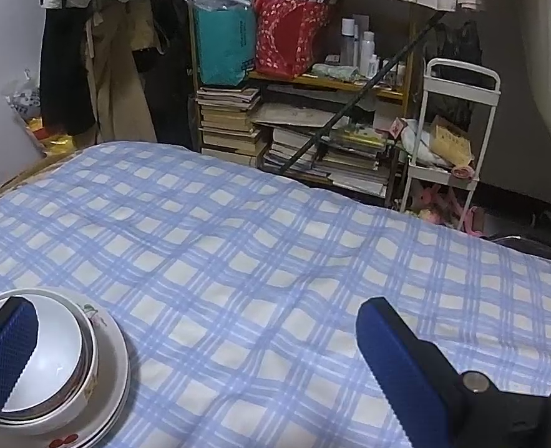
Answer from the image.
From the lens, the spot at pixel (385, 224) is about 511 mm away.
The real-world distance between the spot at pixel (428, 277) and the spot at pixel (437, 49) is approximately 700 mm.
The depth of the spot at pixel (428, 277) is 431 mm.
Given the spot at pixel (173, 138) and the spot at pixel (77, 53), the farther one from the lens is the spot at pixel (173, 138).
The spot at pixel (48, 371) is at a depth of 219 mm.
